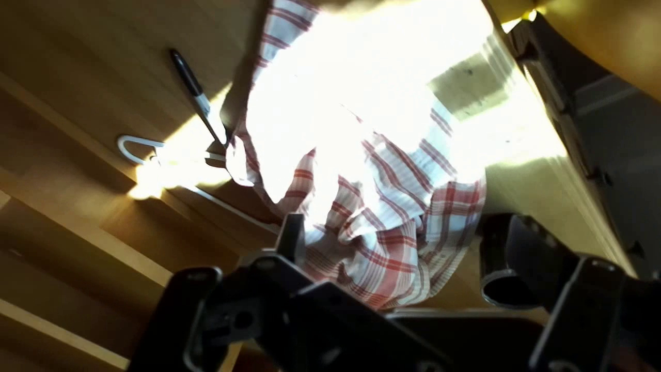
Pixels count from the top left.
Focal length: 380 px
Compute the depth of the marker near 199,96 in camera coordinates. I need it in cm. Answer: About 40.8 cm.
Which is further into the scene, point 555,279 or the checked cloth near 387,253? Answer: The checked cloth near 387,253 lies farther out.
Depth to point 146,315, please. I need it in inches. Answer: Somewhere near 19.1 in.
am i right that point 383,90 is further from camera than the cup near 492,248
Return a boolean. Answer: False
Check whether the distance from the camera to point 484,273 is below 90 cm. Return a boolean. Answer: True
